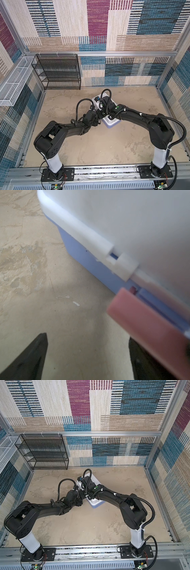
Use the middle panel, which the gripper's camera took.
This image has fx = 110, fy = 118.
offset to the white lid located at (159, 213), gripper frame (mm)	right 30, then up 88, then back 10
